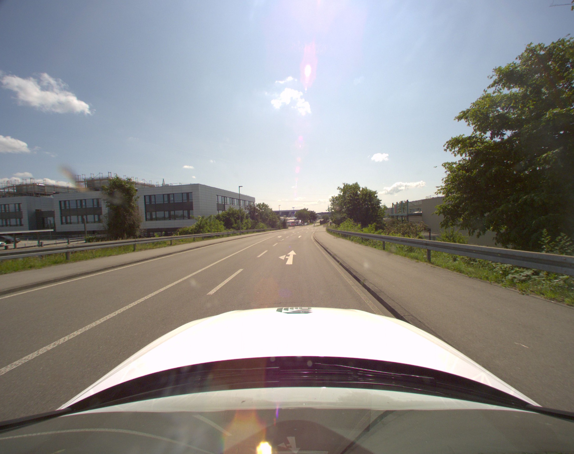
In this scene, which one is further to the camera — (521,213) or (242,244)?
(242,244)

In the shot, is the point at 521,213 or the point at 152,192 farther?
the point at 152,192

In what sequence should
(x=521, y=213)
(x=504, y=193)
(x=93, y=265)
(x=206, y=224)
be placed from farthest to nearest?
1. (x=206, y=224)
2. (x=93, y=265)
3. (x=504, y=193)
4. (x=521, y=213)

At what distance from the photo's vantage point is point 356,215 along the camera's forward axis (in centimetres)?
3195

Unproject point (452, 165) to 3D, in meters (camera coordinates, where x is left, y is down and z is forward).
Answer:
(-6.46, -2.37, 8.61)

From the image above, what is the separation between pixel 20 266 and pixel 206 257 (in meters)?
6.33

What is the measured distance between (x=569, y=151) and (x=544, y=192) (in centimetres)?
101

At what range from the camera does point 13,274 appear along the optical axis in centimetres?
697

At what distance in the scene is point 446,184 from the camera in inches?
387

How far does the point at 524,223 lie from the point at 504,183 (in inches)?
65.6

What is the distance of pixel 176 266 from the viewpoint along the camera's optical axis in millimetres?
8216

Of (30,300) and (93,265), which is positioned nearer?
(30,300)

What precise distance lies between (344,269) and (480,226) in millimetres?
4967

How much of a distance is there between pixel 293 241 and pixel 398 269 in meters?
14.9

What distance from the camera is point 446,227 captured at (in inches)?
368

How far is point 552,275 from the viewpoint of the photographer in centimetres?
394

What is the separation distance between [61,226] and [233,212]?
57304 millimetres

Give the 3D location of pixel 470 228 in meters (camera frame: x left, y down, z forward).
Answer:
(-6.48, 0.09, 7.77)

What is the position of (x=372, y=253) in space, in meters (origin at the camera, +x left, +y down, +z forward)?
(-3.64, 1.25, 9.65)

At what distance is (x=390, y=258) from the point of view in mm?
8206

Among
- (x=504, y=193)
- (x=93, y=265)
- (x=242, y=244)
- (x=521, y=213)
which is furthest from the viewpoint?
(x=242, y=244)

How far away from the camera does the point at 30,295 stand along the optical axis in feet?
16.5

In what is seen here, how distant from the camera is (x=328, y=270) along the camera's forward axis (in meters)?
7.13
